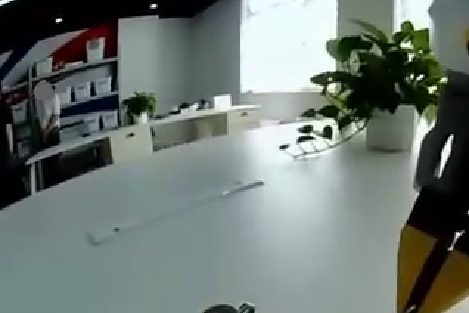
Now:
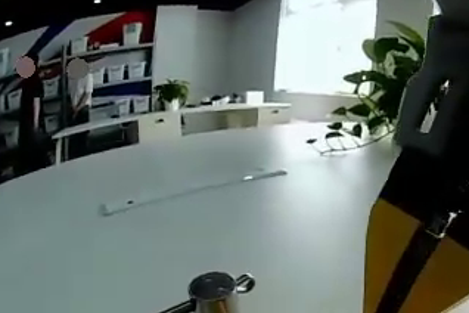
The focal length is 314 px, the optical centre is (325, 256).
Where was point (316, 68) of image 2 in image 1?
[280, 66]
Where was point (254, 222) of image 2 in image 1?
[239, 238]
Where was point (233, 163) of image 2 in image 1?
[211, 177]
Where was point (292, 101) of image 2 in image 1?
[260, 101]
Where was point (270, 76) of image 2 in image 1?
[236, 78]
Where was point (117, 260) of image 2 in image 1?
[115, 291]
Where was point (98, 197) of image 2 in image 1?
[84, 225]
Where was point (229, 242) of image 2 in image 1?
[219, 262]
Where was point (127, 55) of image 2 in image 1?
[92, 71]
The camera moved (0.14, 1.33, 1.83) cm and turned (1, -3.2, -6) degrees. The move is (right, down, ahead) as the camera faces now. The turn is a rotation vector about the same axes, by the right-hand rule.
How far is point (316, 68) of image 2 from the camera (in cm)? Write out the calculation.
Match in image 1: (280, 66)
Lens distortion: too large to triangulate
Estimated depth ≈ 334.7 cm
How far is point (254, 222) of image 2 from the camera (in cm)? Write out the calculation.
Match in image 1: (239, 238)
Lens distortion: small
Without the rotation = (239, 238) rotated by (-1, 3.2, 6) degrees = (260, 236)
Shift in y = 236 - 222 = 14 px
Pixels from centre = 236 - 256 = -20 px
Depth = (focal length · move down - pixels from centre · move ahead) / shift = (314 · 1.33 - (-20) · 1.83) / 14 = (417.62 - (-36.6)) / 14 = 454.22 / 14 = 32.4 cm
